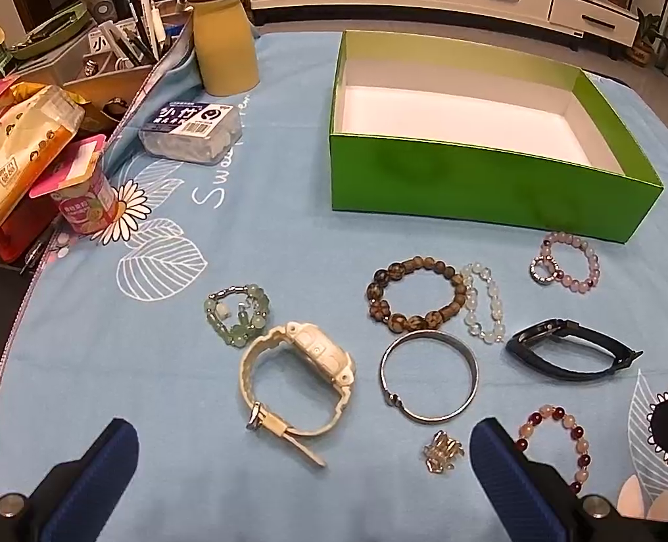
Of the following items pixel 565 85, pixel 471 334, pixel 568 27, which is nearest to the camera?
pixel 471 334

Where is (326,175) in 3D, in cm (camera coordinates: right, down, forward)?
(-0.6, -8.2, 33.9)

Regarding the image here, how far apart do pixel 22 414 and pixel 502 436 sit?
0.967 feet

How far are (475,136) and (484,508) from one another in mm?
330

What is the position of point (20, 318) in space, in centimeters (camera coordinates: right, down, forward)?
(-25.6, 3.3, 25.7)

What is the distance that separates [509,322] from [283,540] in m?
0.20

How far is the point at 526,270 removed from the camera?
283 mm

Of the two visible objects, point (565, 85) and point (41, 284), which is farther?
point (565, 85)

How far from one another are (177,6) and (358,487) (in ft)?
1.80

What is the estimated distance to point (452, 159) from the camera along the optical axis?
26.0cm

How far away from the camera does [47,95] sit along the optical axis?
23.9 centimetres

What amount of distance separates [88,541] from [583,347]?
0.974 feet

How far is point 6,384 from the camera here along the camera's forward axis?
0.22 meters

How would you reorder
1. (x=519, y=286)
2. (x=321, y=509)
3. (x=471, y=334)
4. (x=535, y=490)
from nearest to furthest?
(x=535, y=490) → (x=321, y=509) → (x=471, y=334) → (x=519, y=286)

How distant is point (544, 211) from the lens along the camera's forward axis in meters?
0.29

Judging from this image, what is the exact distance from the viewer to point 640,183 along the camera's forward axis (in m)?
0.24

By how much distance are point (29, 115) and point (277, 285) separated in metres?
0.24

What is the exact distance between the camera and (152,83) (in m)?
0.35

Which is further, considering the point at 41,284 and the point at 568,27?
the point at 568,27

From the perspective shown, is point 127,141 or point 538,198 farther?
point 127,141

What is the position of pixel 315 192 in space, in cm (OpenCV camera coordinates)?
(-1.4, -6.5, 32.7)

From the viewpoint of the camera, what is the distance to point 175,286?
274 mm

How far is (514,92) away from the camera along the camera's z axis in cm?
40.3
